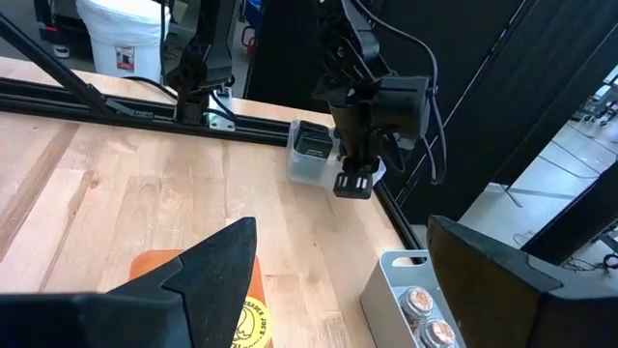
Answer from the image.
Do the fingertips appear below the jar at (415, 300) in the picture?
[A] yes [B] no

B

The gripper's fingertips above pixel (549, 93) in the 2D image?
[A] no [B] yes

A

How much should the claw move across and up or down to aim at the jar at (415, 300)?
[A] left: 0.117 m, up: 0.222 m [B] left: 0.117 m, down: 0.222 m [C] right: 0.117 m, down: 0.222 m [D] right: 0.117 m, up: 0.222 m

C

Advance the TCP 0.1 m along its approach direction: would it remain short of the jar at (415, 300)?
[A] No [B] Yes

B

